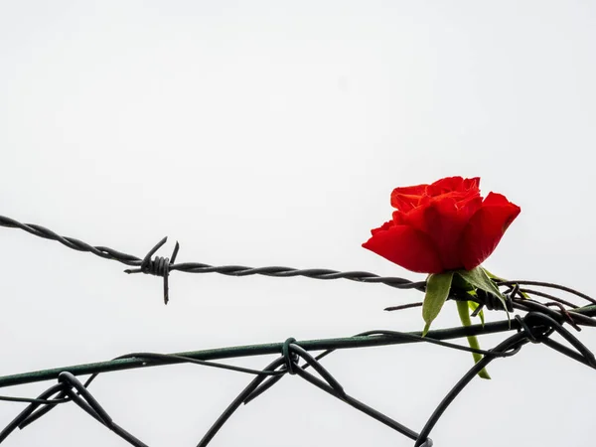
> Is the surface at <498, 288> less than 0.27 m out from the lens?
no
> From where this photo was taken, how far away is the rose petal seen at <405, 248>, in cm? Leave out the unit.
39.1
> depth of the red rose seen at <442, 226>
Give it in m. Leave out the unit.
0.386
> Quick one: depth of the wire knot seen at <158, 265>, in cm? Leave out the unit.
42.2
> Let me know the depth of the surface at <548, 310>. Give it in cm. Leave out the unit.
37.9
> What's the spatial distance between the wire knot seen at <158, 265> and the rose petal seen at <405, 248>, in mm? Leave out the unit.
104
